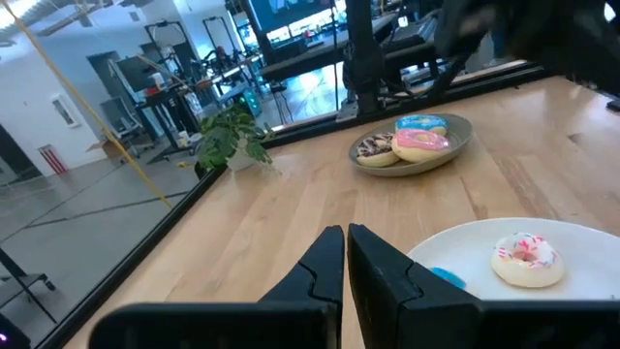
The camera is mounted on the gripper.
In this image, the depth of the white mini donut at (x=525, y=259) is roughly 25.5 centimeters.
From the pink donut at (x=424, y=142) to the spot at (x=25, y=128) it is 586.4 centimeters.
The distance between the lens and the pink donut at (x=424, y=142) is 43.8 centimeters.
Comparing the grey plate at (x=455, y=148) with the chocolate-sprinkled donut at (x=374, y=146), the nearer to the camera is the grey plate.
Of the spot at (x=369, y=148) and the spot at (x=25, y=128), the more remote from the camera is the spot at (x=25, y=128).
The distance between the lens and the spot at (x=127, y=230) is 269.7 centimeters.
Comparing the spot at (x=518, y=247) with the spot at (x=458, y=42), the object at greater depth is the spot at (x=518, y=247).
From the lens, the spot at (x=449, y=88) is about 65.7 centimeters away.
